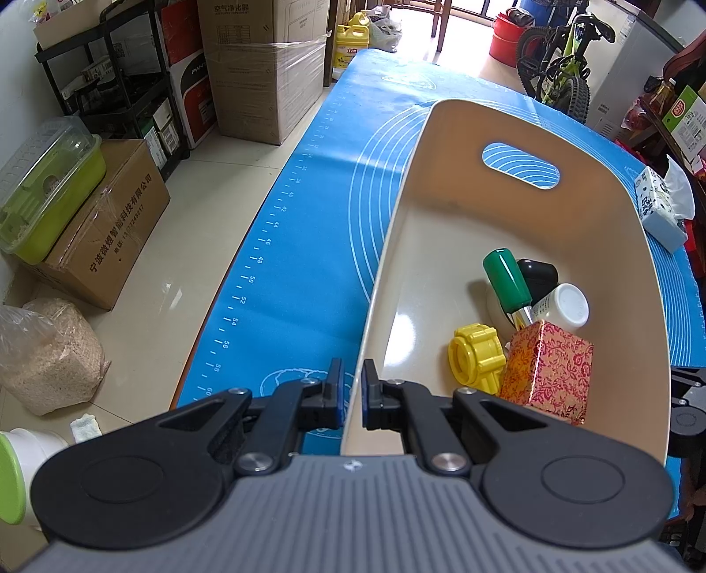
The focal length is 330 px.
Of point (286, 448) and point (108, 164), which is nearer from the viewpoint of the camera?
point (286, 448)

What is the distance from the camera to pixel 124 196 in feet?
2.08

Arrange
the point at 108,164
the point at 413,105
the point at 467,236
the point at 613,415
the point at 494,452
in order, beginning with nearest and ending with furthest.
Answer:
1. the point at 494,452
2. the point at 613,415
3. the point at 467,236
4. the point at 413,105
5. the point at 108,164

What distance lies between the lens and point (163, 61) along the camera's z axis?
0.62 m

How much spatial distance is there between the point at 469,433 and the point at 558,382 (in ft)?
0.45

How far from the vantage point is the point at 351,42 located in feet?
3.62

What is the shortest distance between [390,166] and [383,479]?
339 millimetres

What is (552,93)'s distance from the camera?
2.293 ft

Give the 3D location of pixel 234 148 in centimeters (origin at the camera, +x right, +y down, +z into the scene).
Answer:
(-39.6, -46.2, 96.2)

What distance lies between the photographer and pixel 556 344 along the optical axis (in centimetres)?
18.1

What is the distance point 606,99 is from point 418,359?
5.211ft

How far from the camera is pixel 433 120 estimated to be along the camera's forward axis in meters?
0.23

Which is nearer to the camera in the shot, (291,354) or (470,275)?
(291,354)

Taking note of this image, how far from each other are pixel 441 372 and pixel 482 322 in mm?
59

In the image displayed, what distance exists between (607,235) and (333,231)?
0.26 meters

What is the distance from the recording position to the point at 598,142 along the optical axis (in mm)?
466

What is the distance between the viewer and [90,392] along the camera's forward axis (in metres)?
0.56

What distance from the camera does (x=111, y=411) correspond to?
22.62 inches

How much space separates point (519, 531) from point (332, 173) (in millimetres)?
339

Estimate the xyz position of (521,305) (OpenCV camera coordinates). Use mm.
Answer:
(129, 12, 232)

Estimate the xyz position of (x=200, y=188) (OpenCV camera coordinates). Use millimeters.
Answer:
(-462, -300, 873)

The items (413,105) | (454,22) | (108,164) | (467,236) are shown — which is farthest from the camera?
(454,22)
